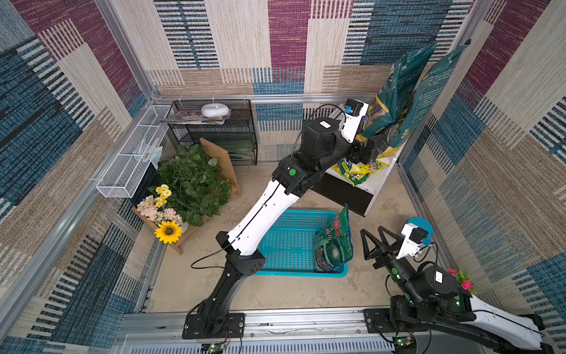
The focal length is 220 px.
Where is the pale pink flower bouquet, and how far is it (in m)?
(148, 207), 0.760 m
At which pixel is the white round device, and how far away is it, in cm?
(213, 109), 88.2 cm
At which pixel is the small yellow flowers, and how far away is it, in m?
(164, 191), 0.712 m
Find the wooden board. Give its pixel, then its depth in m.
(222, 155), 0.876 m
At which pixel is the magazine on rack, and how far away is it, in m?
(193, 116), 0.912 m
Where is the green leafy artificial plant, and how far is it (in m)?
(196, 186), 0.788 m
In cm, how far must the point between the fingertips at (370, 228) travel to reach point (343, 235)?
10.4
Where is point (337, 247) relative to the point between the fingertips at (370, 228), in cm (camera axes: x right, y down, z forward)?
-7.2, 8.3, 10.1
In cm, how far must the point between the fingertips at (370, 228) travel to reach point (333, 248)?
17.1
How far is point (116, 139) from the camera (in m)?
0.76
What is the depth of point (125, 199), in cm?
79.5
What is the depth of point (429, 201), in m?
1.04
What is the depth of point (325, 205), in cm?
105.5
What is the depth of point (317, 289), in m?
0.82
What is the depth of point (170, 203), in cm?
75.3
